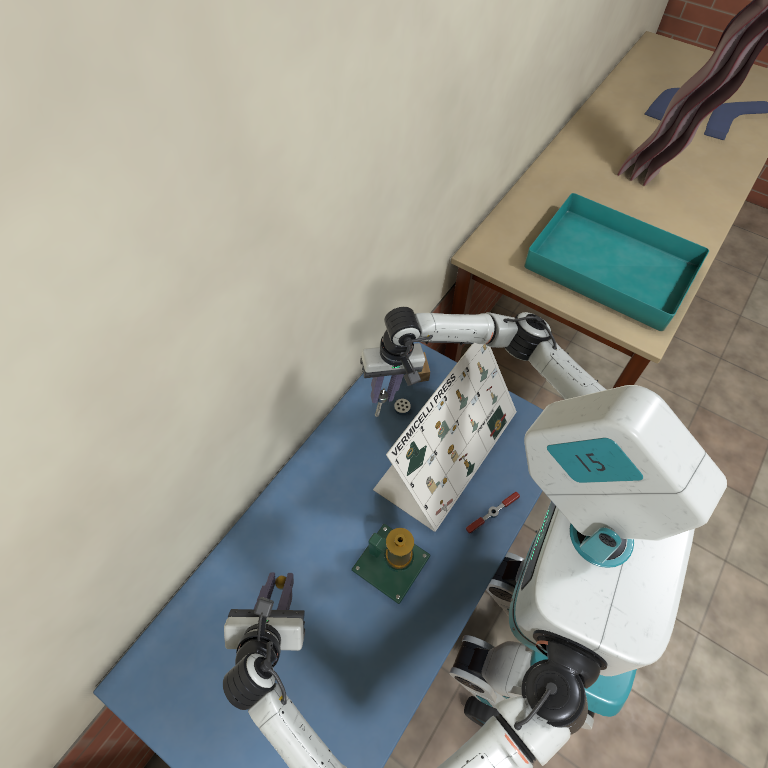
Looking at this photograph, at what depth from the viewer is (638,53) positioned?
251.2 centimetres

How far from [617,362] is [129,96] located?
2.39 metres

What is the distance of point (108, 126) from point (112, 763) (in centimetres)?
166.3

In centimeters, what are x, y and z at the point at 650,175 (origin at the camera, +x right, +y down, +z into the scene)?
(92.3, -72.2, 201.1)

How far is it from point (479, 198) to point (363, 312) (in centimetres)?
63.4

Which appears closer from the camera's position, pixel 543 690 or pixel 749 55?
pixel 543 690

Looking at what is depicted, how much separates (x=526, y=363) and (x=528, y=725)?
191.6cm

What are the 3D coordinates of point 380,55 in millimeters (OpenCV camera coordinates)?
(-6, -579, 1023)

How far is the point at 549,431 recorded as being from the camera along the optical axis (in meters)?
0.77

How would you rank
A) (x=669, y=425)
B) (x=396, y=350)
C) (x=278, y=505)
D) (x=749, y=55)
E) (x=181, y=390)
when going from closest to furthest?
(x=669, y=425) < (x=181, y=390) < (x=396, y=350) < (x=278, y=505) < (x=749, y=55)

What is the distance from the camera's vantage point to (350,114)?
1.03 meters

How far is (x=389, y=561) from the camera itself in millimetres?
1295

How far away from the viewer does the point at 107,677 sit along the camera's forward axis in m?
1.28

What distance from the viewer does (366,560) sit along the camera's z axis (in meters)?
1.40

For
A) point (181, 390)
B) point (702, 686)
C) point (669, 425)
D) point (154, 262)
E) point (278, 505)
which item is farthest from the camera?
point (702, 686)

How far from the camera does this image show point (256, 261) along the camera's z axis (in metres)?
1.01

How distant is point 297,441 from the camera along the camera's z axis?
1572 mm

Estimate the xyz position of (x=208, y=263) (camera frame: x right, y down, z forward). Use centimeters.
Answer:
(-27.5, -18.9, 91.0)

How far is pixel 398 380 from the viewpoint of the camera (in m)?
1.29

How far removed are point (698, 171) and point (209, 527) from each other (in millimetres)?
2034

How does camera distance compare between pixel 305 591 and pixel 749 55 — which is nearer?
pixel 305 591

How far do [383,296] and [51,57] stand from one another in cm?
106.5

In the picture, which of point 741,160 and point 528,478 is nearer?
point 528,478
